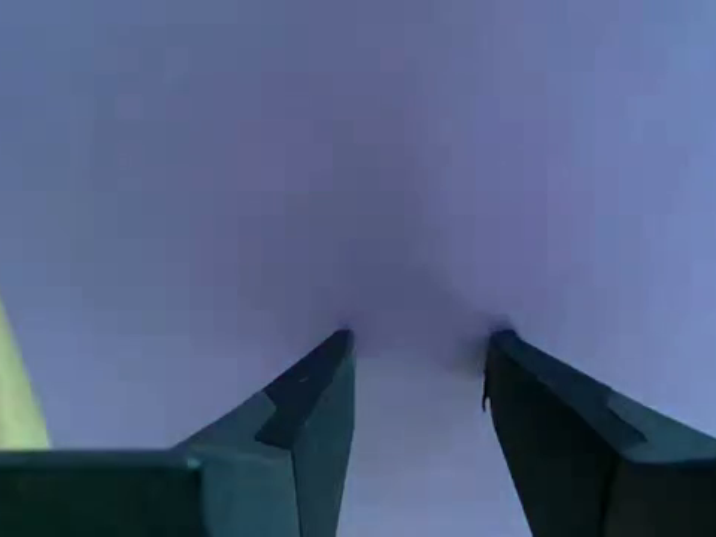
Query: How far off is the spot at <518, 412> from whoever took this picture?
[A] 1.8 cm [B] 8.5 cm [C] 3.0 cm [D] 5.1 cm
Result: B
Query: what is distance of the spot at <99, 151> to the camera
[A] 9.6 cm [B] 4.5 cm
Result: A
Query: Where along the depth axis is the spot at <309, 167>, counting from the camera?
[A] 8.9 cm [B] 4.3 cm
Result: A
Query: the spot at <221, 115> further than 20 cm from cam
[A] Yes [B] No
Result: B
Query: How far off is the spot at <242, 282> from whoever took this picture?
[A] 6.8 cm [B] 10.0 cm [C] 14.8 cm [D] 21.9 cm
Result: B
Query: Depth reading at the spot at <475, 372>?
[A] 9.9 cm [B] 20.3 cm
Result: A
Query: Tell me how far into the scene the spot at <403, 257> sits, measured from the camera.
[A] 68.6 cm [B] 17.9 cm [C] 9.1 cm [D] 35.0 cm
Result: C
